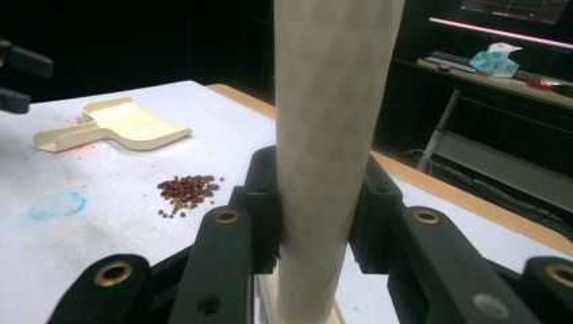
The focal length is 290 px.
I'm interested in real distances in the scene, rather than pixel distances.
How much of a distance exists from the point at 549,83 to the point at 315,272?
147.8 cm

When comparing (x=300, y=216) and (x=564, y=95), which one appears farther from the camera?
(x=564, y=95)

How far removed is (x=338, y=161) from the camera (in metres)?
0.069

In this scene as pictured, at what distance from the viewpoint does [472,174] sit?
175.4cm

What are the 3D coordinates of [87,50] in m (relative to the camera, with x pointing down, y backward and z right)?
(-0.380, -0.995, -0.679)

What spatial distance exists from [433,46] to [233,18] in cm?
109.3

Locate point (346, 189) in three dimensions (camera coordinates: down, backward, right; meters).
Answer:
(0.007, -0.075, 0.015)

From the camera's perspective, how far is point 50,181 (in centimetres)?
34.8

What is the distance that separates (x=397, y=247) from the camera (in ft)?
0.241

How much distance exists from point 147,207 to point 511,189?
6.467ft

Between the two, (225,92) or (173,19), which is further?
(173,19)

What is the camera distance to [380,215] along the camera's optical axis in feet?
0.252

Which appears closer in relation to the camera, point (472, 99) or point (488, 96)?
point (488, 96)

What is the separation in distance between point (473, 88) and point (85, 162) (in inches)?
44.36

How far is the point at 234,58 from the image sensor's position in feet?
5.443

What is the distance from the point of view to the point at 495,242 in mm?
379

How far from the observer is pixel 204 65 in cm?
148.9
